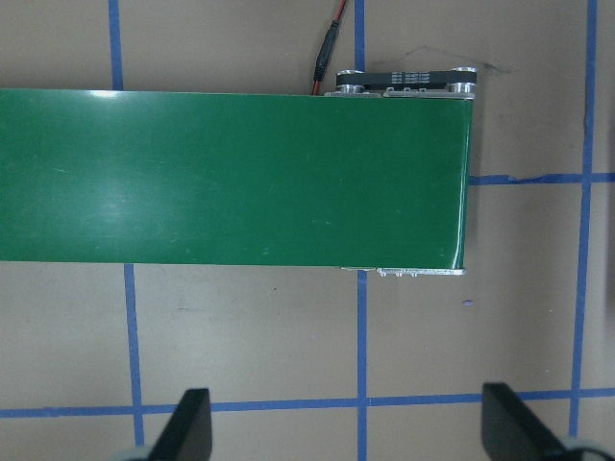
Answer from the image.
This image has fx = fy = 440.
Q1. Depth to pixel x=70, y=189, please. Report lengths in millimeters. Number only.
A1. 392

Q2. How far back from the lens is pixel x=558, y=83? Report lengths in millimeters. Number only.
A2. 454

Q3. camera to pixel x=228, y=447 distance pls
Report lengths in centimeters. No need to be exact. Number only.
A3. 49

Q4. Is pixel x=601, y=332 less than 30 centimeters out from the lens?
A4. Nope.

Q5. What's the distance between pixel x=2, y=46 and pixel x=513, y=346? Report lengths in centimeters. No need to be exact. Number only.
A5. 61

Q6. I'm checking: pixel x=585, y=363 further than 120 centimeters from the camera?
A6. Nope.

